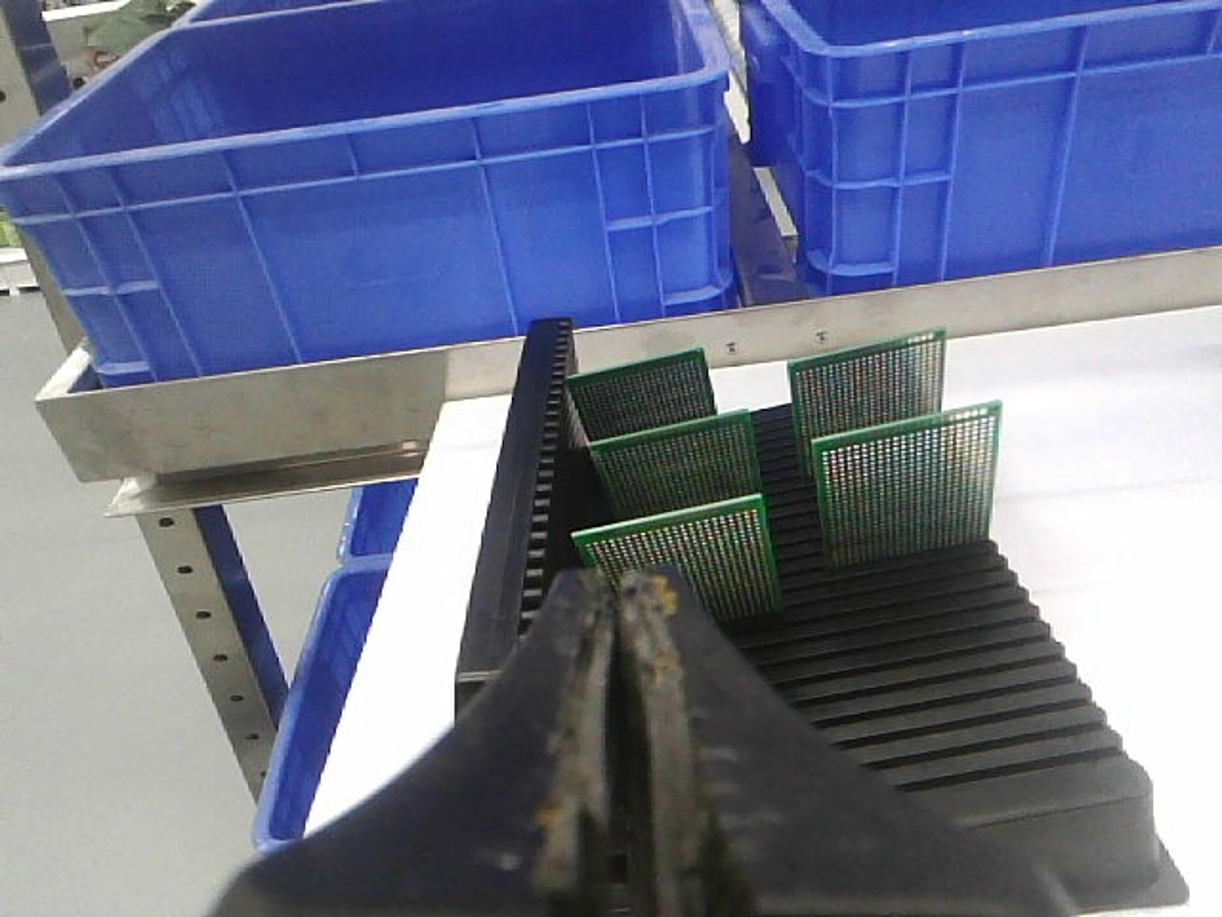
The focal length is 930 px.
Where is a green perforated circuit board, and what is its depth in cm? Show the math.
Pixel: (905, 486)
Endpoints: (820, 502), (995, 469)
Apparent size = sqrt((995 - 820)^2 + (502 - 469)^2) = 178 px
Physical size ≈ 6.3 cm
Depth = focal length * physical size / apparent size = 930 * 6.3 / 178 = 32.9 cm
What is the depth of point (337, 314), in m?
0.583
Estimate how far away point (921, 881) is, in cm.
5.7
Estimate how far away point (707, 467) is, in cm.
36.1
